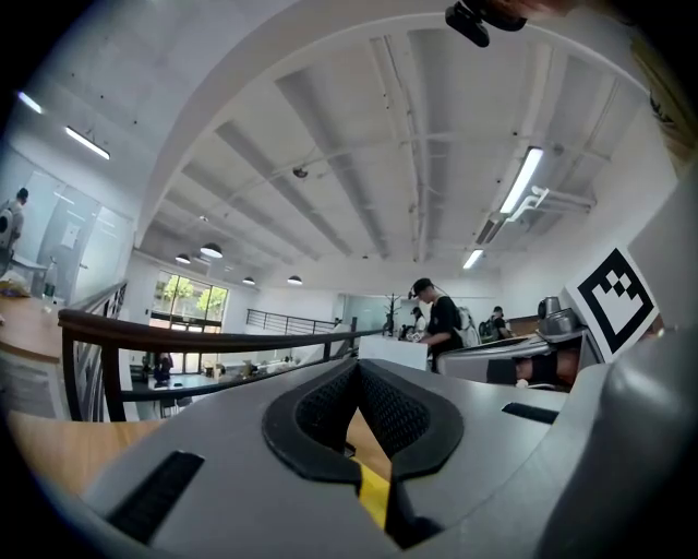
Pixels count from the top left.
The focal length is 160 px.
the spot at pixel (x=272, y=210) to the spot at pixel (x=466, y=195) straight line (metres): 4.3
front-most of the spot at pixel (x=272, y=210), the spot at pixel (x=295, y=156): spot at pixel (x=295, y=156)
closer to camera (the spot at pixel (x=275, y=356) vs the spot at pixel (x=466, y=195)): spot at pixel (x=466, y=195)
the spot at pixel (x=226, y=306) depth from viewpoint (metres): 5.6
